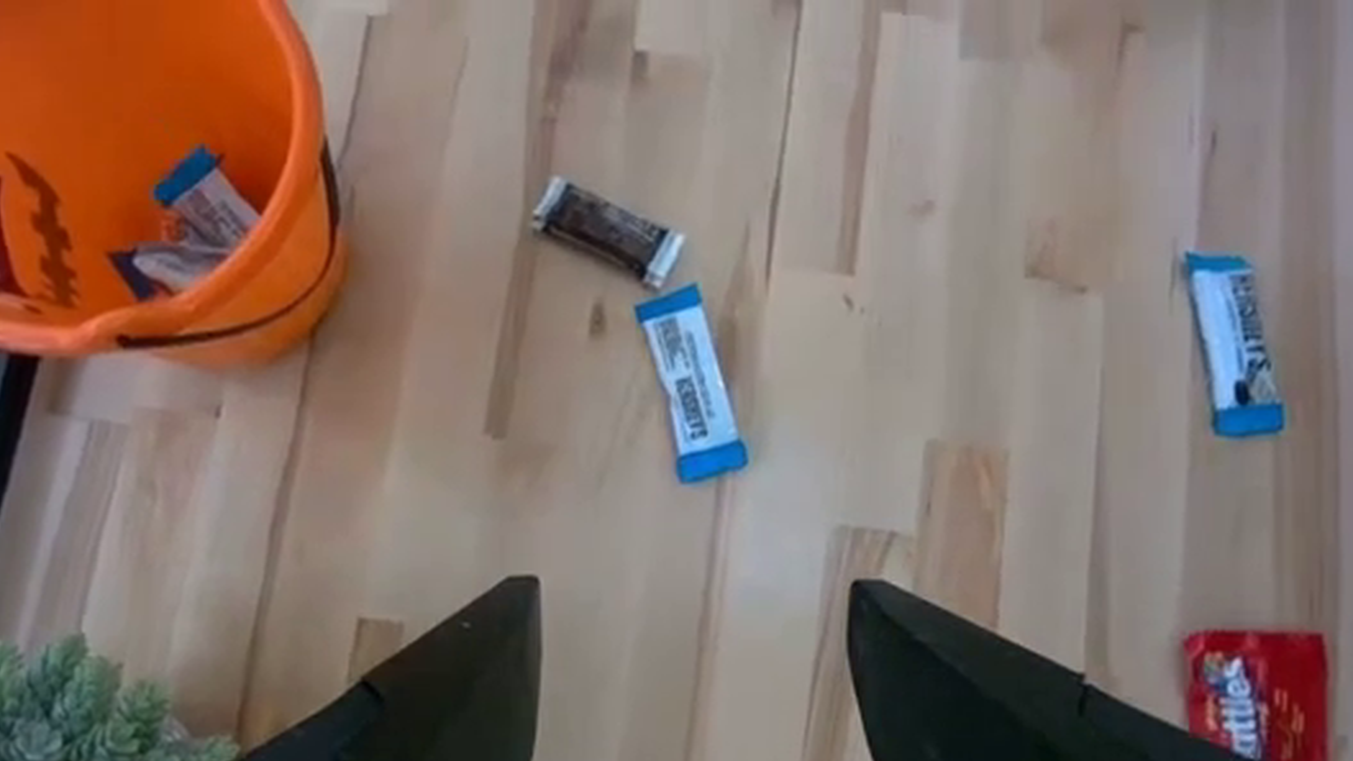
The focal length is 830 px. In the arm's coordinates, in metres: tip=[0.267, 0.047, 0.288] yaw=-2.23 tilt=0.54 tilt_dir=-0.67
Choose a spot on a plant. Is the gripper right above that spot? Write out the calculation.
Plant: pixel (37, 718)
Where the gripper would land: (644, 629)
Gap right in the picture ≈ -0.226 m
Gap up in the picture ≈ -0.033 m
Picture right, in the arm's axes = (cos(yaw), sin(yaw)) = (cos(-2.23), sin(-2.23)) = (-0.612, -0.790)
Picture up, in the arm's axes = (-sin(yaw), cos(yaw)) = (0.790, -0.612)
Move = gap right · picture right + gap up · picture up = -0.226 · (-0.612, -0.790) + (-0.033) · (0.790, -0.612) = (0.112, 0.199) m
Target = tip + move = (0.267, 0.047) + (0.112, 0.199) = (0.379, 0.246) m
Length of the move = √(0.112² + 0.199²) = 0.228 m
Lined up (within 0.02 m)? 0.228 ≥ 0.02, so no
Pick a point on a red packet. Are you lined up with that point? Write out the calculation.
Red packet: pixel (1256, 705)
Where the gripper would land: (644, 629)
Gap right in the picture ≈ 0.290 m
Gap up in the picture ≈ -0.038 m
Picture right, in the arm's axes = (cos(yaw), sin(yaw)) = (cos(-2.23), sin(-2.23)) = (-0.612, -0.790)
Picture up, in the arm's axes = (-sin(yaw), cos(yaw)) = (0.790, -0.612)
Move = gap right · picture right + gap up · picture up = 0.290 · (-0.612, -0.790) + (-0.038) · (0.790, -0.612) = (-0.207, -0.206) m
Target = tip + move = (0.267, 0.047) + (-0.207, -0.206) = (0.060, -0.159) m
Length of the move = √((-0.207)² + (-0.206)²) = 0.292 m
Lined up (within 0.02 m)? 0.292 ≥ 0.02, so no
